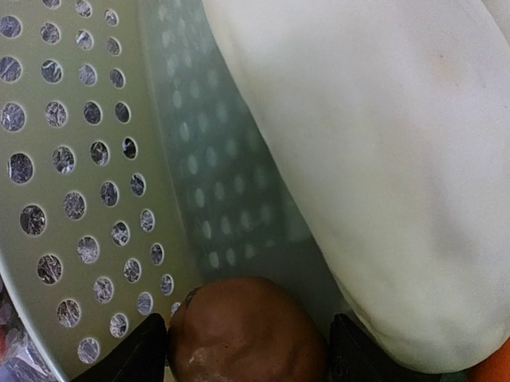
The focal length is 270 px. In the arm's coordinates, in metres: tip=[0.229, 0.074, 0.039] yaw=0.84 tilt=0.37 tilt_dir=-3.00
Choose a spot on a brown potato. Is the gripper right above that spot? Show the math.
Brown potato: pixel (240, 329)
Spot straight below the gripper: (248, 329)
Gap right in the image ≈ 0.002 m
Gap up in the image ≈ 0.014 m
Image right, in the arm's axes = (cos(yaw), sin(yaw)) = (cos(0.84), sin(0.84)) = (0.667, 0.745)
Image up, in the arm's axes = (-sin(yaw), cos(yaw)) = (-0.745, 0.667)
Move = gap right × image right + gap up × image up = 0.002 × (0.667, 0.745) + 0.014 × (-0.745, 0.667) = (-0.009, 0.011) m
Target = tip + move = (0.229, 0.074) + (-0.009, 0.011) = (0.220, 0.085) m
Distance to move = √((-0.009)² + 0.011²) = 0.014 m
Lined up (within 0.02 m)? 0.014 < 0.02, so yes
